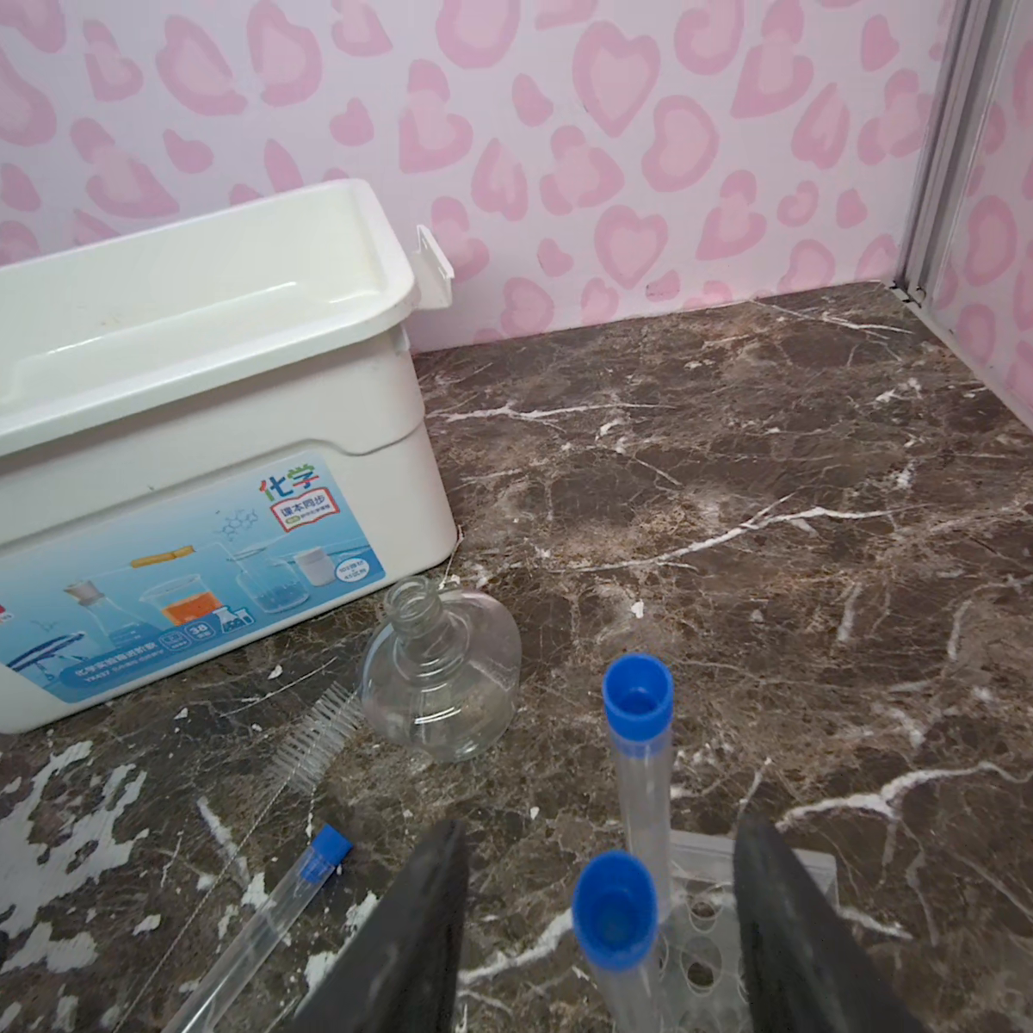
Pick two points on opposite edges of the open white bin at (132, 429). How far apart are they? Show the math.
Physical span: about 26.4 cm
Edge pixels: (62, 253), (169, 673)
Apparent span = sqrt((169 - 62)^2 + (673 - 253)^2) = 433 px
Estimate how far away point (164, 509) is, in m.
0.274
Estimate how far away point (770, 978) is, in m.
0.076
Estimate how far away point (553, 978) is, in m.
0.227
